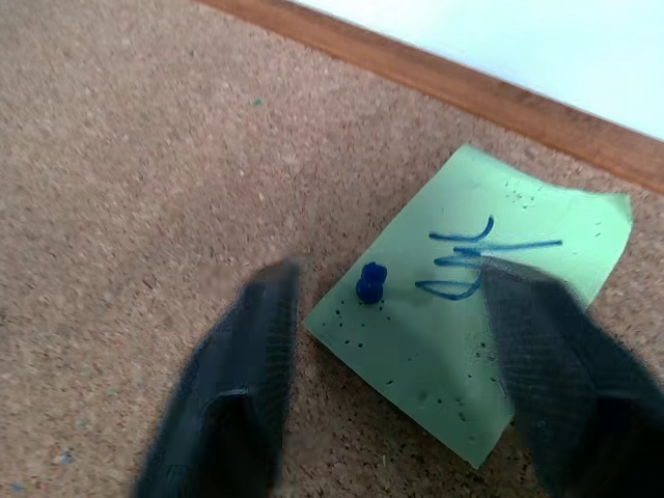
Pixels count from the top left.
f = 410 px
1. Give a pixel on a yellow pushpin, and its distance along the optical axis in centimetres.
I don't see a yellow pushpin.
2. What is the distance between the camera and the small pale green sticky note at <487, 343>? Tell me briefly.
The camera is 10.1 cm from the small pale green sticky note at <487, 343>.
